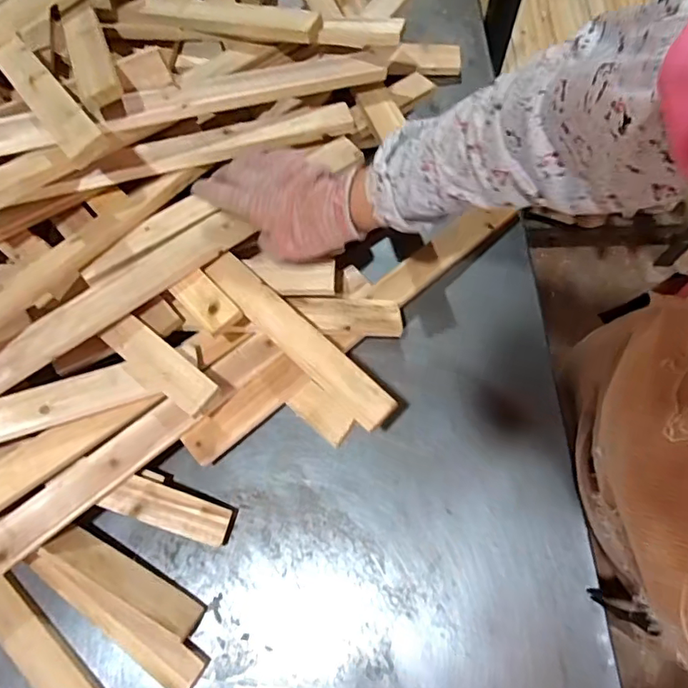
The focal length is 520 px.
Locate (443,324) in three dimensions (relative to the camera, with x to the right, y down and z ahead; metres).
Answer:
(0.120, -0.023, 0.623)

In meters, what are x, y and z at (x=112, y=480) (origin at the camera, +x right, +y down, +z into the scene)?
(-0.233, 0.138, 0.518)

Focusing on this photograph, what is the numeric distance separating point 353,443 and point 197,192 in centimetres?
31.7

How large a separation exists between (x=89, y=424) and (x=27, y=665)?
0.235 meters

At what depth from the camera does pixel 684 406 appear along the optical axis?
0.221 meters

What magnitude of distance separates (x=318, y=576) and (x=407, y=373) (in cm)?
24.0

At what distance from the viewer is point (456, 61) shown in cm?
73.8

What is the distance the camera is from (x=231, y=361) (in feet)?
1.877

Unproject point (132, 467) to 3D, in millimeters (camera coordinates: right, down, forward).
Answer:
(-216, 126, 526)

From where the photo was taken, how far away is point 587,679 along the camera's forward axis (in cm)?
48.7

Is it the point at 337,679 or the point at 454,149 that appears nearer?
the point at 454,149

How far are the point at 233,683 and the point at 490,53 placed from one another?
33.78 inches

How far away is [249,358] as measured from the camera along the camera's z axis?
57.5 centimetres

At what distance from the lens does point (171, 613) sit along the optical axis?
0.493 m

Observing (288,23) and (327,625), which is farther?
(288,23)

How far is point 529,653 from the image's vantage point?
0.497 m

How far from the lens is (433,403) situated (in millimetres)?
589

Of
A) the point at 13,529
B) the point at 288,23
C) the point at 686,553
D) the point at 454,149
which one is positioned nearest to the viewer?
the point at 686,553

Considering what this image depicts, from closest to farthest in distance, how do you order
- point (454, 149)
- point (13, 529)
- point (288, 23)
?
point (454, 149) < point (13, 529) < point (288, 23)

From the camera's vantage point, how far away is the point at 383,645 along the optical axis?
0.506 m

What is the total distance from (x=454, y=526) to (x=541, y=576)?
0.097 metres

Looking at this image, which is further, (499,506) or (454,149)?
(499,506)

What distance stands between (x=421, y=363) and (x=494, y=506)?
0.577 ft
